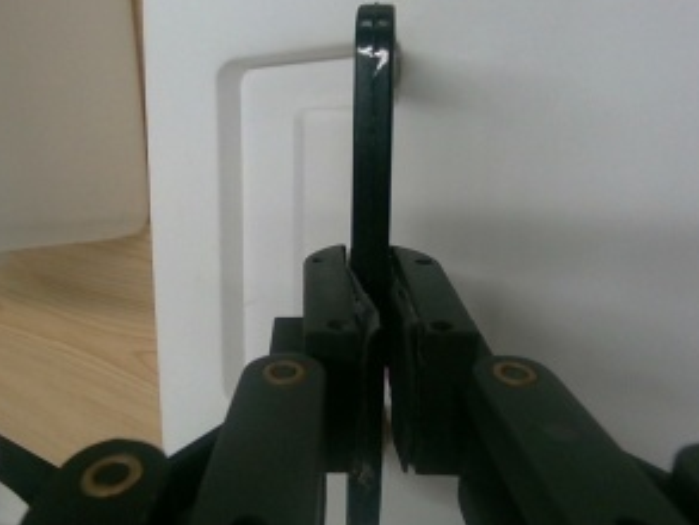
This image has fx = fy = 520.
Prompt: Now determine: point [41, 342] or the lid at [592, 189], which is farther from the camera?
Response: Point [41, 342].

Prompt: Who's closer to the camera, point [8, 5] or point [151, 20]?
Response: Point [8, 5].

Prompt: What distance separates point [301, 421] from the camera? Roughly is fine.
Response: 64 millimeters.

Prompt: depth from camera for point [425, 63]
Roughly is fine.
Response: 186 millimeters.

Prompt: Of the two, point [82, 103] and point [444, 442], which is closest to the camera?
Response: Point [444, 442].

Prompt: Distance, point [301, 421] to point [151, 20]? Roughly is fine.
Response: 244 millimeters.

